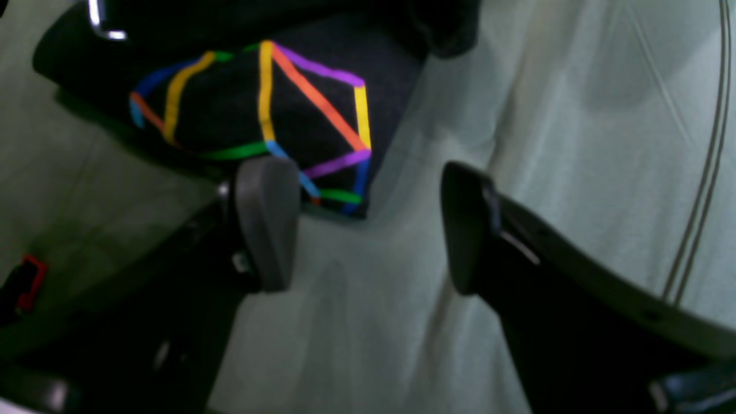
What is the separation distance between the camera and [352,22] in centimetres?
17.9

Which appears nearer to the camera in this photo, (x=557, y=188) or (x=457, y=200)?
(x=457, y=200)

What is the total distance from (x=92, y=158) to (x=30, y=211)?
0.050m

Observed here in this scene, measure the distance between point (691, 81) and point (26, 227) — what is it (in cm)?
43.4

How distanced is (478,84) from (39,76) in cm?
28.9

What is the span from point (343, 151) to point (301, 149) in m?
0.022

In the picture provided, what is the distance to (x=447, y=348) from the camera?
180 millimetres

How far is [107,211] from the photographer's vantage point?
0.640 ft

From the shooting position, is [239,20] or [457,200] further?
[239,20]

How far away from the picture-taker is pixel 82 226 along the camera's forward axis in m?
0.194

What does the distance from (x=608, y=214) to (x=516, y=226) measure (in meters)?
0.159

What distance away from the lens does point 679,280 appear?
0.184 meters

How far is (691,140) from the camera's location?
0.195 m

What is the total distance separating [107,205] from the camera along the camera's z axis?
0.195 m

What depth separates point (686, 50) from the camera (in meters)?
0.203

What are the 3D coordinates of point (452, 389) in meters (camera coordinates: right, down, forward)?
(0.048, 0.103, 0.177)

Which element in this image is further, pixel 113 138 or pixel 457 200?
pixel 113 138

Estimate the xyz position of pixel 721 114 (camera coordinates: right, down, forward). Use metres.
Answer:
(0.225, -0.060, 0.196)

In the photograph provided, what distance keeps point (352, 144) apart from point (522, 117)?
11.3 centimetres

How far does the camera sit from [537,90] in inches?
7.89

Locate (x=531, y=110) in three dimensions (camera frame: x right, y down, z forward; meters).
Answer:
(0.103, -0.062, 0.199)
